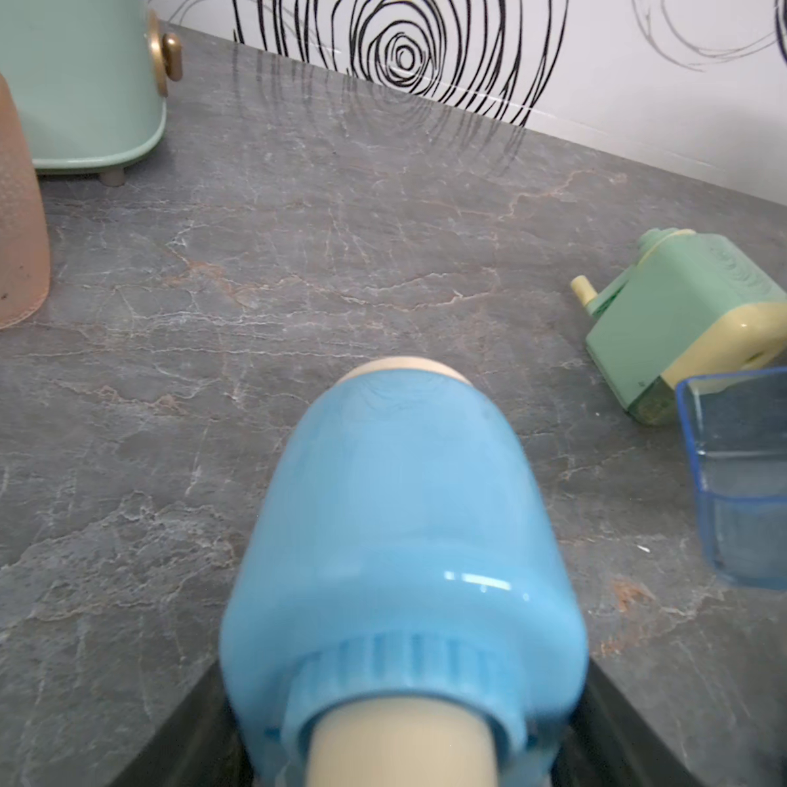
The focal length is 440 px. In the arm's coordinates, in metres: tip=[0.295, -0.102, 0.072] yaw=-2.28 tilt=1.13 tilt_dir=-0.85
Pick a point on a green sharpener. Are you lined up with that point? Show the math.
Green sharpener: pixel (692, 313)
Spot straight below the gripper: (397, 646)
Gap right in the picture ≈ 0.143 m
Gap up in the picture ≈ 0.136 m
Picture right, in the arm's axes = (cos(yaw), sin(yaw)) = (cos(-2.28), sin(-2.28)) = (-0.651, -0.759)
Picture up, in the arm's axes = (-sin(yaw), cos(yaw)) = (0.759, -0.651)
Move = gap right × picture right + gap up × picture up = 0.143 × (-0.651, -0.759) + 0.136 × (0.759, -0.651) = (0.010, -0.197) m
Goal = tip + move = (0.295, -0.102) + (0.010, -0.197) = (0.305, -0.299) m
Length of the move = √(0.010² + (-0.197)²) = 0.197 m
Lined up (within 0.02 m)? 0.197 ≥ 0.02, so no
